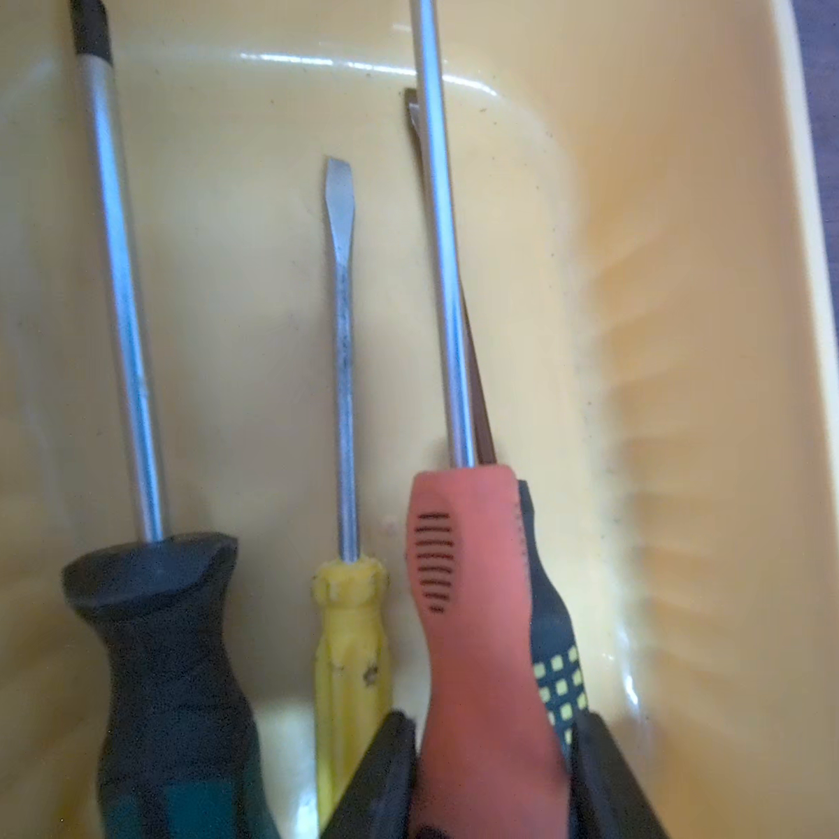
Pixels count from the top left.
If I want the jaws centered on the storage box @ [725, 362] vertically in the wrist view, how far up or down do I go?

The storage box @ [725, 362] is 0.057 m up.

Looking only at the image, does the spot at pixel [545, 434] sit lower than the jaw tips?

No.

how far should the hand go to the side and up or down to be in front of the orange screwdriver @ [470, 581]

Move 0.003 m to the left and 0.035 m up.

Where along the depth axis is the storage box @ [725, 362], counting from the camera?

Maybe 0.107 m.

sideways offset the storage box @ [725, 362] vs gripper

Around 0.054 m to the right.

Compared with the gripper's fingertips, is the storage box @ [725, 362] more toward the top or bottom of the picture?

The storage box @ [725, 362] is closer to the top edge than the gripper's fingertips.

